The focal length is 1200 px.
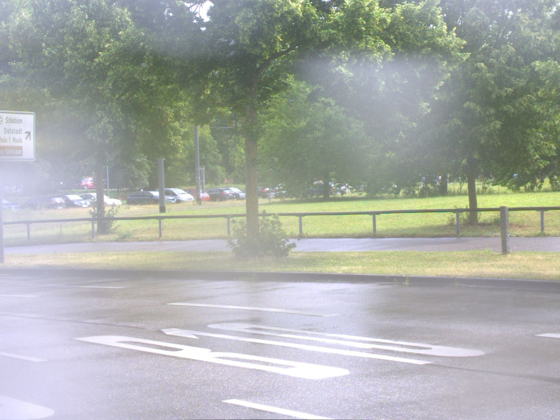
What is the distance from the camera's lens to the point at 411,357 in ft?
35.8

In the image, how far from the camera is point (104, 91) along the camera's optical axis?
116ft

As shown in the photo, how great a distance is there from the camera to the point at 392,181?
64166 mm

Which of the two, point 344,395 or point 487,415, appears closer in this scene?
point 487,415

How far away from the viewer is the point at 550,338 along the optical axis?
39.3 feet

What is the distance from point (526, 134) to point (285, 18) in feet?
31.7

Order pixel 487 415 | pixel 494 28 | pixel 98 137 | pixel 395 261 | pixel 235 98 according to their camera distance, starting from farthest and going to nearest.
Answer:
pixel 98 137 → pixel 494 28 → pixel 235 98 → pixel 395 261 → pixel 487 415

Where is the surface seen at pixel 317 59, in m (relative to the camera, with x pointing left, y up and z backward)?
(-0.76, 3.02, -24.27)

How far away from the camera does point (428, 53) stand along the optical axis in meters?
24.0

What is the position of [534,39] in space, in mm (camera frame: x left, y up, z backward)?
(-6103, 4061, -28777)

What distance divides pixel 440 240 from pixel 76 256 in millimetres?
8684

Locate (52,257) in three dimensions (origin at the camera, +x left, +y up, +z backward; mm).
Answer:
(5464, -1121, -28737)

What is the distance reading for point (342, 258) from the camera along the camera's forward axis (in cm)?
2414

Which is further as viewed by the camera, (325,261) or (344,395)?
(325,261)

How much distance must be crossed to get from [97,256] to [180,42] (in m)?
6.32

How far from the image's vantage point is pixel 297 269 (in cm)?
2148

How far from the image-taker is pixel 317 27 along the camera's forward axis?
23.8 m

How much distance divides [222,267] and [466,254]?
490cm

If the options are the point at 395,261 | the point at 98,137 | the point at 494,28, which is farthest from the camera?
the point at 98,137

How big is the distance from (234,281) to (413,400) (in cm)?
1323

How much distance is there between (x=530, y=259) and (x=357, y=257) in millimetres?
3864

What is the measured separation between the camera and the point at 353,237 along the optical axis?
3085 cm

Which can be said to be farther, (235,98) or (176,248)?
(176,248)
